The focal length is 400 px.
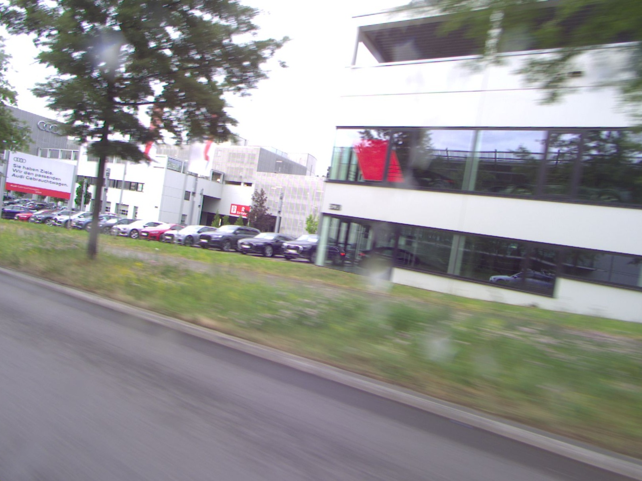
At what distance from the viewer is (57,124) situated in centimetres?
876

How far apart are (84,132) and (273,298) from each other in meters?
7.04

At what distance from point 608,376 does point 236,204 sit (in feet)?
250

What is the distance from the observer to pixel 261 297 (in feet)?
24.5

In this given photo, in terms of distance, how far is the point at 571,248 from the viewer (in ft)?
46.3

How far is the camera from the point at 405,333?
6.38m

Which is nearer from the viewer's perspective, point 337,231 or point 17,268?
point 17,268

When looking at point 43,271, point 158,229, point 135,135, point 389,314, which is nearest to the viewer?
point 389,314

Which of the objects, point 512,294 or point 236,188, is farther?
point 236,188

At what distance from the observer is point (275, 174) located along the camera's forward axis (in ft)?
241

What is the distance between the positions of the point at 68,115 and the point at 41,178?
119ft

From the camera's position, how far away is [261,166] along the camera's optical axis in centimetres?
7669

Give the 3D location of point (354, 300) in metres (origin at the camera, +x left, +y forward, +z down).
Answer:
(-0.71, 8.33, 1.22)

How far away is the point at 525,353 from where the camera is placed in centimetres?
526

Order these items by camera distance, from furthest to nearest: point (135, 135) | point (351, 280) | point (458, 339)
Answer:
point (351, 280) → point (135, 135) → point (458, 339)

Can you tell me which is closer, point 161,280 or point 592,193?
point 161,280

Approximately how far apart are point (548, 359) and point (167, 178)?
70620 millimetres

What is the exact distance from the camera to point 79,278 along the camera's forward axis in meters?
8.31

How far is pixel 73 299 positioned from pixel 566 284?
1488 cm

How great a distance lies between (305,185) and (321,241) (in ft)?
171

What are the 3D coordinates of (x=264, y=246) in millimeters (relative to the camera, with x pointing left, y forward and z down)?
(3164, 21791, 325)

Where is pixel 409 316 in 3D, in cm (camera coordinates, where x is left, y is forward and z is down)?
(-139, 625, 116)

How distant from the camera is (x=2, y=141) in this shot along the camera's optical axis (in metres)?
17.3
